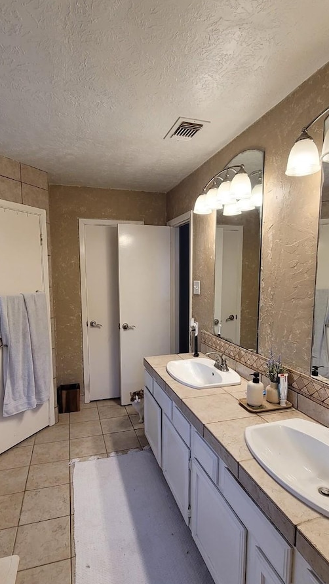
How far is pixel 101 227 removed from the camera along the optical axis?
326cm

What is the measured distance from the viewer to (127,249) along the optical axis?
10.2 ft

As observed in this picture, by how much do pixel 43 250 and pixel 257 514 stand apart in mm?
2551

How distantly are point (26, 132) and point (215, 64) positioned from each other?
1.28 m

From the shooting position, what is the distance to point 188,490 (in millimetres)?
1540

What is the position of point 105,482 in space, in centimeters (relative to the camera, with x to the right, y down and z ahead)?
(-42, 135, 205)

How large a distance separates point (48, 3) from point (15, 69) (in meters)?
0.42

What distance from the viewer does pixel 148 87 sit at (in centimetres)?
147

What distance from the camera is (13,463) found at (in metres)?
2.28

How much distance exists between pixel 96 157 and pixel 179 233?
1.32 metres

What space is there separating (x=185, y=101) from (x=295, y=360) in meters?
1.45

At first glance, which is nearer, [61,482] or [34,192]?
[61,482]

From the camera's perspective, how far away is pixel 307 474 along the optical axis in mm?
1108

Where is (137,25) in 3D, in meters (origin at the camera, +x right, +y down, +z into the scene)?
(-0.10, -0.97, 1.12)

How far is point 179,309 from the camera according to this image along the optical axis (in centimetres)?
348

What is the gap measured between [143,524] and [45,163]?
2721mm

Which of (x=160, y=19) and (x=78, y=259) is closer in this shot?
(x=160, y=19)

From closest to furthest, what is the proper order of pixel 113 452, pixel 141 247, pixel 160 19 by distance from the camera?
pixel 160 19, pixel 113 452, pixel 141 247

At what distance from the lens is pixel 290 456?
1177 mm

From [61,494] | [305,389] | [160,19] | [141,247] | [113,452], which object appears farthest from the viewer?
[141,247]

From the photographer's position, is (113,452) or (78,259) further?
(78,259)

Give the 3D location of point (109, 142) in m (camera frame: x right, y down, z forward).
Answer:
(-0.38, -1.04, 2.12)

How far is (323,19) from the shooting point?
109 cm
